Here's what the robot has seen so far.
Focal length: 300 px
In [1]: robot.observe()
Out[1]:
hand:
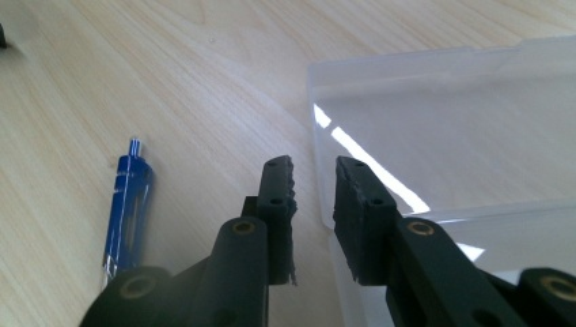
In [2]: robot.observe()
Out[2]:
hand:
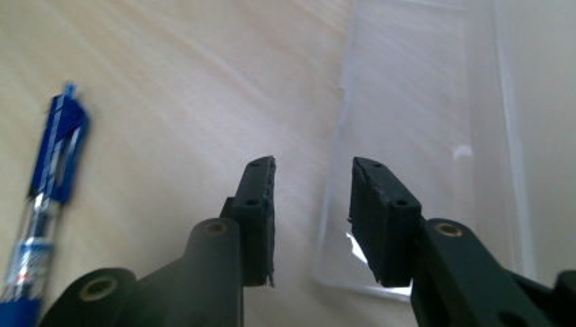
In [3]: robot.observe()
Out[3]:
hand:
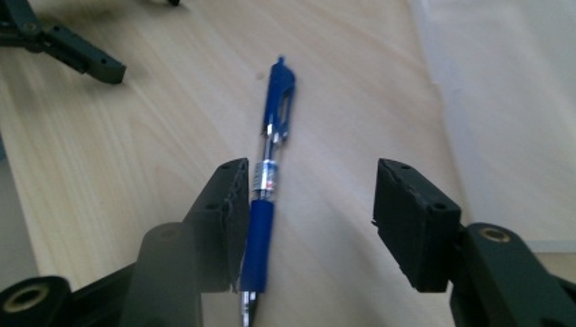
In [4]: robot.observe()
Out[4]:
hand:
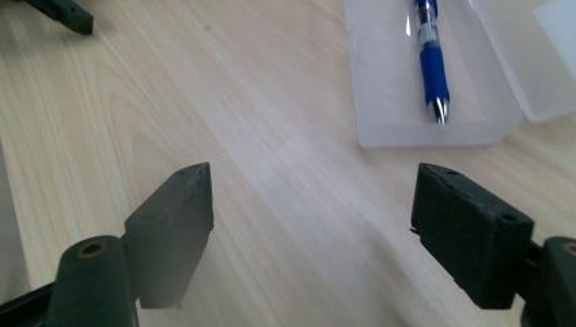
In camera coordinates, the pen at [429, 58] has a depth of 16.6 cm.
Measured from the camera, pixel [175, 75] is 19.5 cm away.
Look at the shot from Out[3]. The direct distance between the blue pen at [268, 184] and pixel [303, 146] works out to 3.2 cm.
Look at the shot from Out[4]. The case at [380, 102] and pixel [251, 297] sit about 12.1 cm from each other.
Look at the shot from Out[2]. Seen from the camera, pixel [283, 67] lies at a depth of 15.8 cm.
